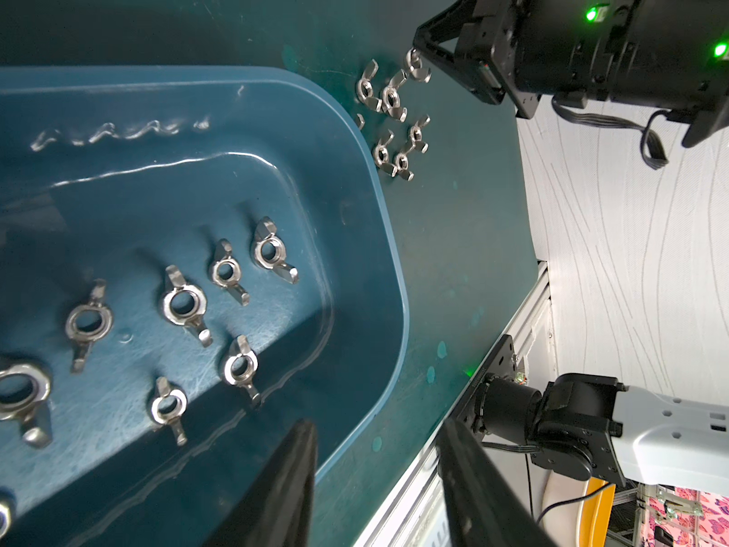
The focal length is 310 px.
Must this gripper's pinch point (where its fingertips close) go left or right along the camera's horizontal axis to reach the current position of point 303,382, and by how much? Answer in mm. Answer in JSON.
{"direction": "left", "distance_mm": 44}

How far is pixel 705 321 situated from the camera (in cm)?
42.5

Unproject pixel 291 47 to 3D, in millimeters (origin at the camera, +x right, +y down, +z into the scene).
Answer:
(-46, -135, 194)

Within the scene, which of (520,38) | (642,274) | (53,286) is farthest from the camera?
(642,274)

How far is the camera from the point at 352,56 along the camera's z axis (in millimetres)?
228

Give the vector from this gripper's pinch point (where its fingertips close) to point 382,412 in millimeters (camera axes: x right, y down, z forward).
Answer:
(10, 63, 169)

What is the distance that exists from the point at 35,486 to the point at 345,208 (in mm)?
173

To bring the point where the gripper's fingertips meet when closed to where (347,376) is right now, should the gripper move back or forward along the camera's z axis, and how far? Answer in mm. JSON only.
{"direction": "forward", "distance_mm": 95}

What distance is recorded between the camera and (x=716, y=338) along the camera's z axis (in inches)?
16.66

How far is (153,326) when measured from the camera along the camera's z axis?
15.3 centimetres

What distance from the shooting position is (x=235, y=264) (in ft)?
0.568

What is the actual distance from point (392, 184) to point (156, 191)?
0.170m

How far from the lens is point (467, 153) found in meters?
0.346

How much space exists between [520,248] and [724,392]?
1.244ft

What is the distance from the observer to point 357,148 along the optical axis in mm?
155

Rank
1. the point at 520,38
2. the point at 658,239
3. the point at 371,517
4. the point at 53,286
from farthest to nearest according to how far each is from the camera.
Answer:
the point at 658,239 > the point at 371,517 > the point at 520,38 > the point at 53,286

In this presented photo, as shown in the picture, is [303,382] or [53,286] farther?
[303,382]

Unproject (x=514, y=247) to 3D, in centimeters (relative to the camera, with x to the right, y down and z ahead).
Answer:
(22.7, -3.7, 44.8)

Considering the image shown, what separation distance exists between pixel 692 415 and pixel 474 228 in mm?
252

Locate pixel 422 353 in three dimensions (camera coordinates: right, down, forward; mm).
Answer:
(57, 73, 300)

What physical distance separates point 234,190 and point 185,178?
0.077 feet

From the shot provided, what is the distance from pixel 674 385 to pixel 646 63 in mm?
587

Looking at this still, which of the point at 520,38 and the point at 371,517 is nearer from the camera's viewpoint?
the point at 520,38

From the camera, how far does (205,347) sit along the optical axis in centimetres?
16.8

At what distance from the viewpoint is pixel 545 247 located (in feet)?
1.765

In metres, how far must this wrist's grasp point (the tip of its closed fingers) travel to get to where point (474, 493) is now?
0.035

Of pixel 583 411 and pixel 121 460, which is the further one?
pixel 583 411
